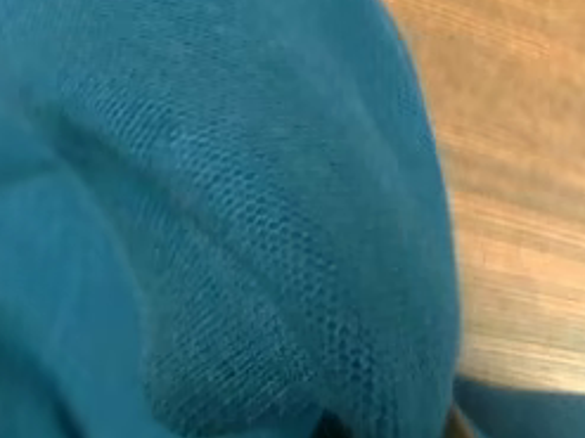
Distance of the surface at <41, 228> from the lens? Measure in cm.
19.1
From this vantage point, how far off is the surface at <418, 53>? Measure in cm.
24.1
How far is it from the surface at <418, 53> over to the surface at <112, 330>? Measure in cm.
12.5
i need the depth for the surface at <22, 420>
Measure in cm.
18.5
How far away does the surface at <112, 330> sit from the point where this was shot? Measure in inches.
7.5
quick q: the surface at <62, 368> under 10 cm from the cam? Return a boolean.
false
